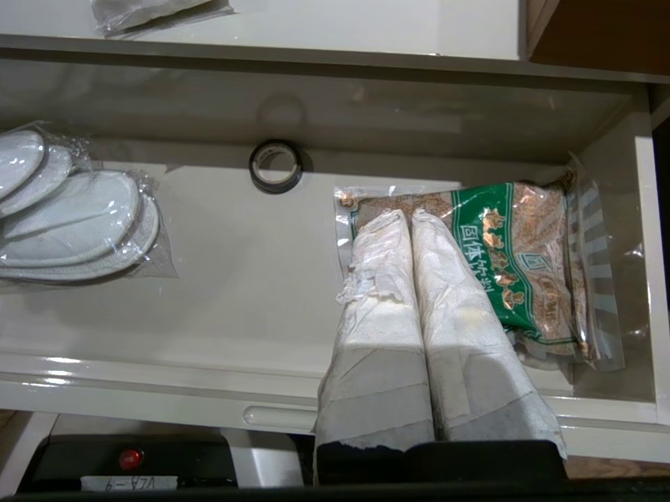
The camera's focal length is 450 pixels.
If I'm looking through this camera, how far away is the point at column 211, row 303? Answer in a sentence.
The depth of the point at column 211, row 303 is 520 mm.
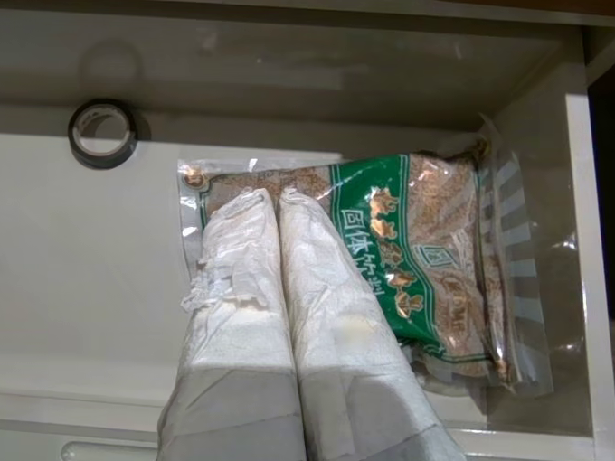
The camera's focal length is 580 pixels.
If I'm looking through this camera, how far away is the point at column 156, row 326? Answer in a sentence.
The depth of the point at column 156, row 326 is 488 mm.
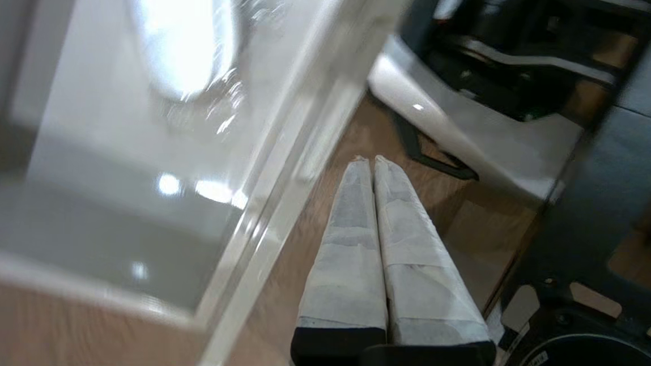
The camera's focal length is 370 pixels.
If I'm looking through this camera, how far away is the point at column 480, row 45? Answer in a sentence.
The depth of the point at column 480, row 45 is 582 mm.
